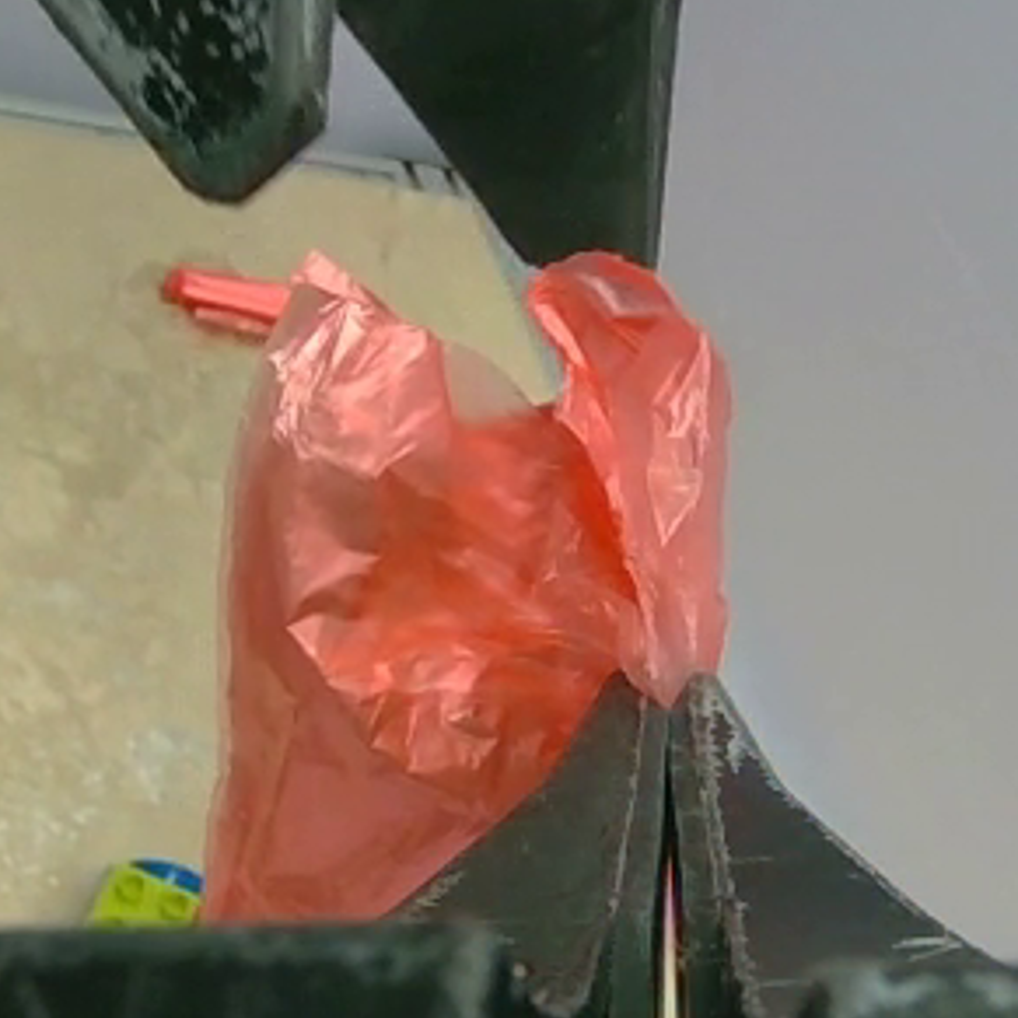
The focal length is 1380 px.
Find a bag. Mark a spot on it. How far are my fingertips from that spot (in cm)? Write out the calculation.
Where the fingertips would meet: pixel (668, 701), depth ≈ 14.9 cm
Bag: pixel (456, 550), depth ≈ 15.1 cm
Forward = object depth − fingertip depth = 15.1 − 14.9 = 0.2 cm
Right of the fingertips ≈ -2.3 cm
Down from the fingertips ≈ -1.6 cm
Straight-line distance = √(forward² + right² + down²) = √(0.2² + (-2.3)² + (-1.6)²) = 2.8 cm
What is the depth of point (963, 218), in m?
0.649
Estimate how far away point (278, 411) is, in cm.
15.3
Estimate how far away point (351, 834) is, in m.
0.152
